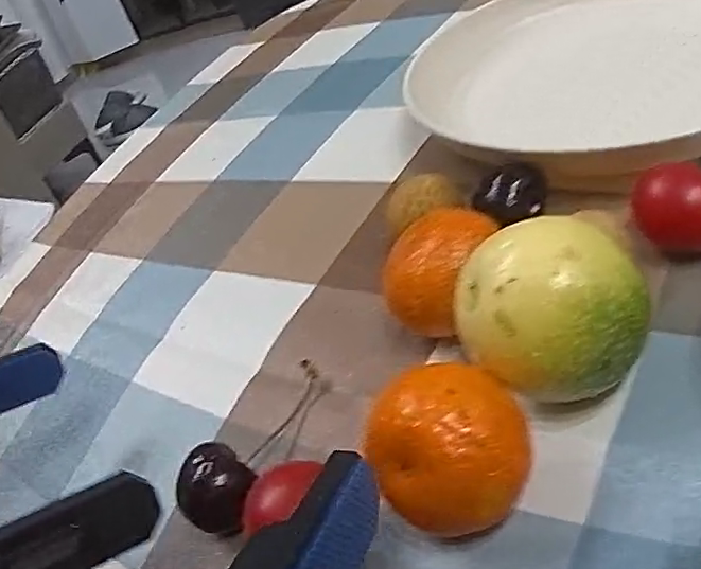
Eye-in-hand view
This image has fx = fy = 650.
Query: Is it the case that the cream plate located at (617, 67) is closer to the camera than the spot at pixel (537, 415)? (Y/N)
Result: N
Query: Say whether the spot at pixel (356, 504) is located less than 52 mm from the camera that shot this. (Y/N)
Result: N
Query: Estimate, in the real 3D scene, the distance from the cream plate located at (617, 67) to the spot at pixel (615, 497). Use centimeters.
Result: Somewhere around 25.1 cm.
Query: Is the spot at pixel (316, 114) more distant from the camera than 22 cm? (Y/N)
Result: Y
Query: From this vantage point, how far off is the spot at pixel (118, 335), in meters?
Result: Estimated at 0.340 m.
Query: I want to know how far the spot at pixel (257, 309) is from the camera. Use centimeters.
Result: I'd estimate 29.7 cm.
